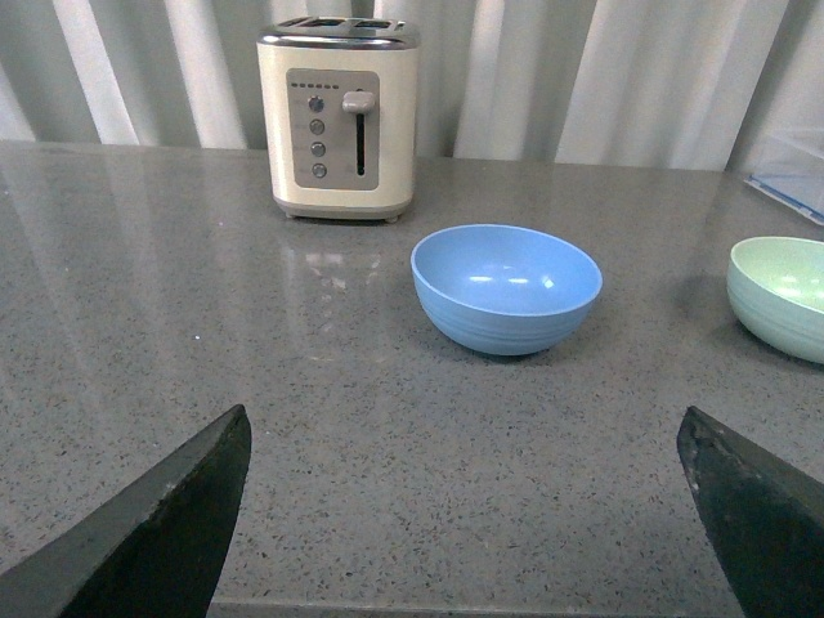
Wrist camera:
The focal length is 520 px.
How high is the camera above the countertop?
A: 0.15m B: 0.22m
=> B
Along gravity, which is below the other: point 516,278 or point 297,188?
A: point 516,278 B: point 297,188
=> A
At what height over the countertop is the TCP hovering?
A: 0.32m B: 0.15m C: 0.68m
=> B
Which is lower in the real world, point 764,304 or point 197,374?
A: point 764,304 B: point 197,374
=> B
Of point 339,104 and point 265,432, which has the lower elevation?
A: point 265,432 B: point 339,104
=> A
